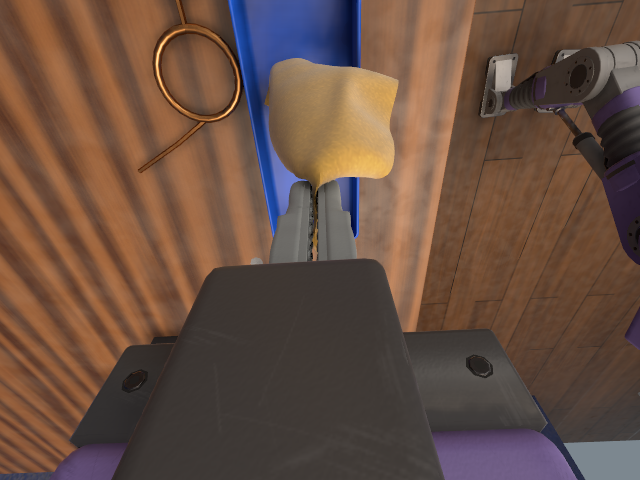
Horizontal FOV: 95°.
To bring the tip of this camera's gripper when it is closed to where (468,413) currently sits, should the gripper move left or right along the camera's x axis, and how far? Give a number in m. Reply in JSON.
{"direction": "right", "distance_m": 0.027}

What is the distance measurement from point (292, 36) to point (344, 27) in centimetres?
4.7

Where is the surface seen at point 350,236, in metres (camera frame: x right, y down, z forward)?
(0.012, -0.001, 0.113)

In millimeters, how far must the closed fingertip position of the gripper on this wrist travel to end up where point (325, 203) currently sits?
31

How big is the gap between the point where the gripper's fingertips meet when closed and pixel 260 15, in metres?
0.198

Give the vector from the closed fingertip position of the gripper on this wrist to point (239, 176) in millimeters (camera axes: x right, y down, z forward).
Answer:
(-91, -48, 177)

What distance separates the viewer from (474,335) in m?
0.062

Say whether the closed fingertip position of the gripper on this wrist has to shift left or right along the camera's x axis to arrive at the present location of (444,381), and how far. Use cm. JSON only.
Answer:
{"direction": "right", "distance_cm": 2.5}

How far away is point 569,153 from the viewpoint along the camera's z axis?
1.085 metres

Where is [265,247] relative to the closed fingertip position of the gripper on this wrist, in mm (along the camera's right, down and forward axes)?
(-72, 36, 235)

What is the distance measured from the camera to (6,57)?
10.82 inches

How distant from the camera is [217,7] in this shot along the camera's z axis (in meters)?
0.256

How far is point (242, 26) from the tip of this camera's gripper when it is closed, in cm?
18.6

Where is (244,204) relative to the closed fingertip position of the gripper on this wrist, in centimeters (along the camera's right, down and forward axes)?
(-9.1, -1.8, 19.8)

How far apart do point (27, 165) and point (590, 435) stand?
371.5cm

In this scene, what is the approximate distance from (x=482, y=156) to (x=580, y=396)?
2.113 meters

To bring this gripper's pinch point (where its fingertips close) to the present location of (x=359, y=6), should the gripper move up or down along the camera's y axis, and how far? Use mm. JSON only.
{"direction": "up", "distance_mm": 151}

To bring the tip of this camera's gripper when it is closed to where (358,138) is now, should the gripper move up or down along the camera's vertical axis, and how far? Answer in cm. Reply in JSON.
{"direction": "up", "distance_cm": 2.9}

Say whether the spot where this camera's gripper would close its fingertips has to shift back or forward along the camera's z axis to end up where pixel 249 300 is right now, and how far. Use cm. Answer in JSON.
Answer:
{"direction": "back", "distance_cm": 12.2}

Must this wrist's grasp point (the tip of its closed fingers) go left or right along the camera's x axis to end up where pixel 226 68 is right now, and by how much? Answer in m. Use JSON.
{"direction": "left", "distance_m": 0.087}
